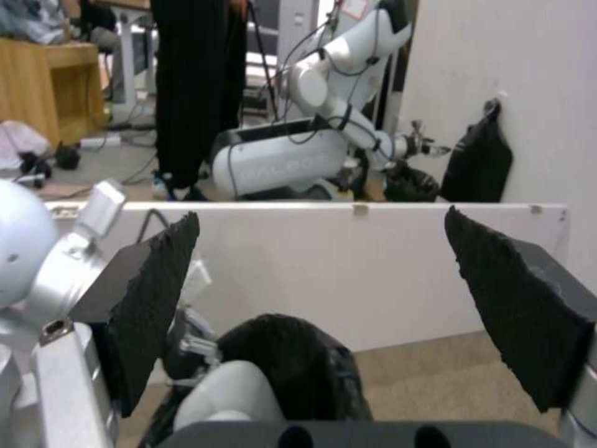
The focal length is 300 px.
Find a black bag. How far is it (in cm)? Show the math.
Position in the image: (476, 178)
Endpoints: (456, 145), (512, 162)
Size in the image = sqrt((512 - 456)^2 + (162 - 145)^2) = 59 px
Physical size: about 26.5 cm
Distance = focal length * physical size / size in the image = 300 * 26.5 / 59 = 134.7 cm
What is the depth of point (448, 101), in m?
1.699
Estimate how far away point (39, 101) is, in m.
1.887
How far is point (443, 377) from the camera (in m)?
0.984
